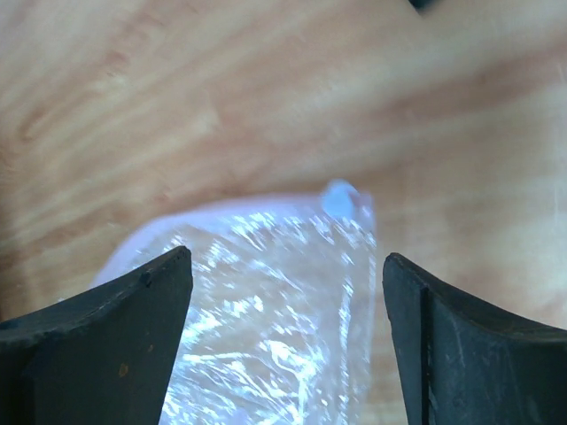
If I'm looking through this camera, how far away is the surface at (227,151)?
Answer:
About 234 mm.
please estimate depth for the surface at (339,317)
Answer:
About 216 mm.
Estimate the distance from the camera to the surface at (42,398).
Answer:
About 66 mm.
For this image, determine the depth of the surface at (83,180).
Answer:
About 308 mm.
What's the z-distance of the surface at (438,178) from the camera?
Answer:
About 176 mm.
